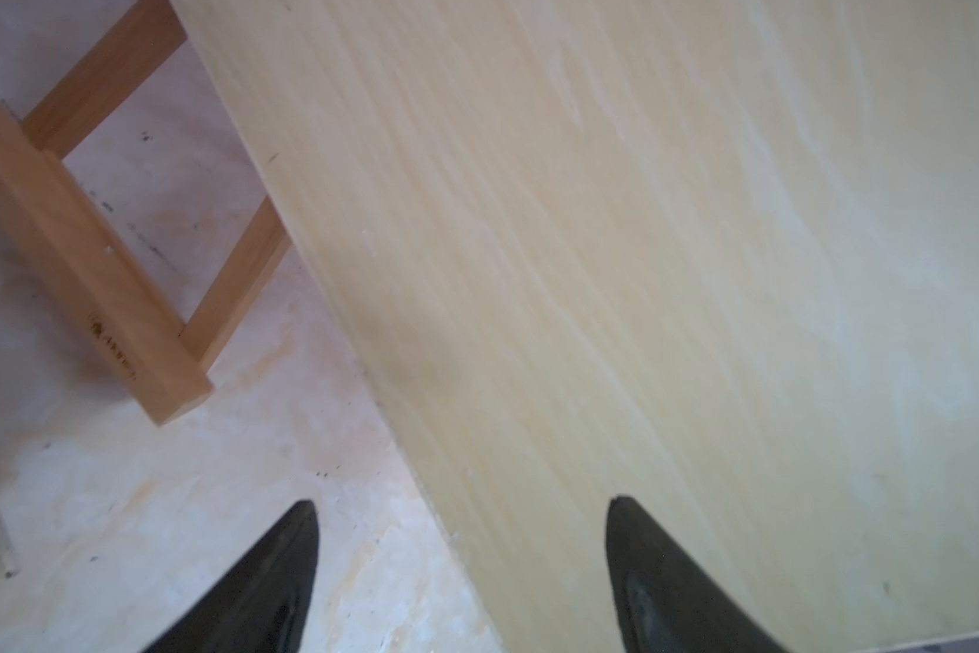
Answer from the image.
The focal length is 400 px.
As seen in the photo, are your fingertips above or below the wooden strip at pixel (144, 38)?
The fingertips appear below the wooden strip at pixel (144, 38) in the photo.
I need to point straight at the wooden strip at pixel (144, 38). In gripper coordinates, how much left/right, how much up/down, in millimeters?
Go 160 millimeters left and 106 millimeters up.
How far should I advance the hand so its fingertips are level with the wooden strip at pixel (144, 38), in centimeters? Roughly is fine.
Estimated 17 centimeters.
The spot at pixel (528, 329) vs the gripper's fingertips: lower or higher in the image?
The spot at pixel (528, 329) is higher in the image.
